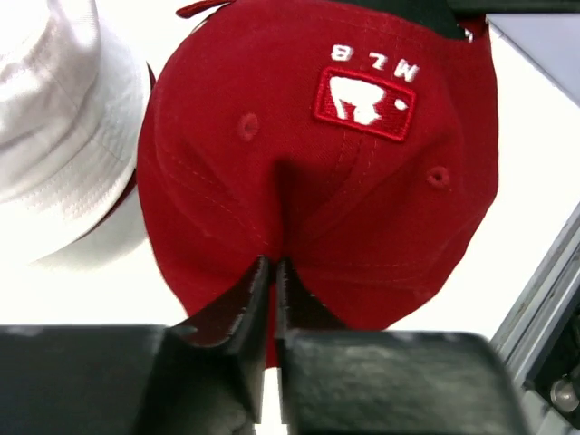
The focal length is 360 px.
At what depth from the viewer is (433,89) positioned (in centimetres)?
12.4

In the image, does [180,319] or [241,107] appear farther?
[180,319]

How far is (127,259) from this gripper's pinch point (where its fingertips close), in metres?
0.227

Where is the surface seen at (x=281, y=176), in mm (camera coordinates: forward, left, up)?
(130, 2, 16)

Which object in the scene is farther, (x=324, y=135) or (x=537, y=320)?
(x=537, y=320)

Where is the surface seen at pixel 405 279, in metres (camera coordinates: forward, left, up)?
(0.150, -0.050, -0.024)

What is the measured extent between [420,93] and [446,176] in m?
0.032

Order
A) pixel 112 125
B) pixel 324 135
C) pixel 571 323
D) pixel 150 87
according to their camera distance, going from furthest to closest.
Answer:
1. pixel 571 323
2. pixel 150 87
3. pixel 112 125
4. pixel 324 135

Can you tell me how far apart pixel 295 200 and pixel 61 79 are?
125 millimetres

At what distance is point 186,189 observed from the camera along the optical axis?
0.142 m

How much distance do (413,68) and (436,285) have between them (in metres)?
0.090

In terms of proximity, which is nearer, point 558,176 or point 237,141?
point 237,141

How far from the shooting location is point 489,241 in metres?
0.395

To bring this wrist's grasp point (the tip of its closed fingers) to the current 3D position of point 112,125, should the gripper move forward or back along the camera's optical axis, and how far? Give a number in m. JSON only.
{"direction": "forward", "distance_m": 0.085}

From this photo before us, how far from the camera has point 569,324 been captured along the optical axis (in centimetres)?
38.2

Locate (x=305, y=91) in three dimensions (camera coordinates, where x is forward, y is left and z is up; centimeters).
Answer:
(12.5, -0.6, 4.5)

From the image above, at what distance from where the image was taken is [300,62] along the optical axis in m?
0.125

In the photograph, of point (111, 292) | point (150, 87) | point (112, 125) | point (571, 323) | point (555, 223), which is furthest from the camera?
point (555, 223)

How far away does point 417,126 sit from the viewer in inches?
4.88

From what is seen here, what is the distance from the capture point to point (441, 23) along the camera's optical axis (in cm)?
13.5

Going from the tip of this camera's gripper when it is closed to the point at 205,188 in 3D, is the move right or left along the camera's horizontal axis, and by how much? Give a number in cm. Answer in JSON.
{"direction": "left", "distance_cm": 2.7}

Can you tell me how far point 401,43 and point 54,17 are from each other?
0.478ft

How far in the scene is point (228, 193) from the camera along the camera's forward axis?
13.7 centimetres

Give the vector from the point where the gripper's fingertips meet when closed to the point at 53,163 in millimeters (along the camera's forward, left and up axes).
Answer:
(50, 127, 50)

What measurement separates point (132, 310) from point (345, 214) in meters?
0.256

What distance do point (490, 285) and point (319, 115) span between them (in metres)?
0.350

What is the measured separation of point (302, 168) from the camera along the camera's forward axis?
0.127m
